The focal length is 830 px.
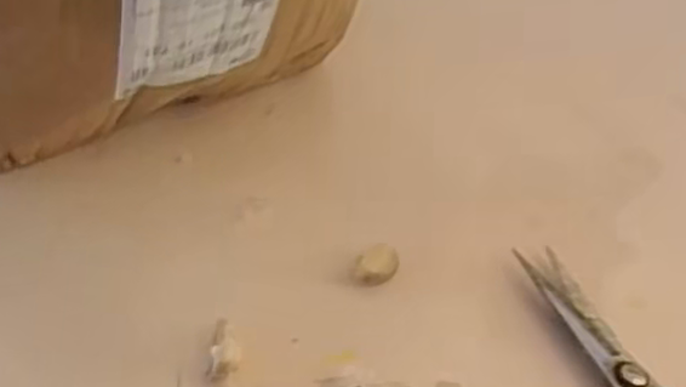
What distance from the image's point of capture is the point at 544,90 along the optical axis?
4.089 ft

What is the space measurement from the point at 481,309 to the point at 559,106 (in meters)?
0.949

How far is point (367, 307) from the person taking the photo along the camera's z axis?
14.28 inches

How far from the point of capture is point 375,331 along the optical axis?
1.156 ft

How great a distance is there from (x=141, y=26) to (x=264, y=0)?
0.058 metres

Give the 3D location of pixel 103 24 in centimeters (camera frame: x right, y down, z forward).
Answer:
(-9.1, -6.4, 30.9)

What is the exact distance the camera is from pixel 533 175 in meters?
1.354

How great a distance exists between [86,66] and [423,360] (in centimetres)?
18.2

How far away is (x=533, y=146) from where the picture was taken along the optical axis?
1.301 metres

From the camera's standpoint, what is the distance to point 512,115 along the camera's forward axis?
1.245 m

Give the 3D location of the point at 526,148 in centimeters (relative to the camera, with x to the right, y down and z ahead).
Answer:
(27.7, -6.8, 130.7)

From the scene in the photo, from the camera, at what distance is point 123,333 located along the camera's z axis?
1.115ft

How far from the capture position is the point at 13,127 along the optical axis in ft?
1.160

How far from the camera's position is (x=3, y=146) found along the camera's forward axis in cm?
36.2

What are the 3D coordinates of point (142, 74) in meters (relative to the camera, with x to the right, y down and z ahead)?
(-0.083, -0.049, 0.339)

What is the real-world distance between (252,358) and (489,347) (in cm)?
9.9

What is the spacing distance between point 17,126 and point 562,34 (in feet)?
3.241

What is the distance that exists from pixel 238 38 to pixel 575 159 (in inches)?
41.44
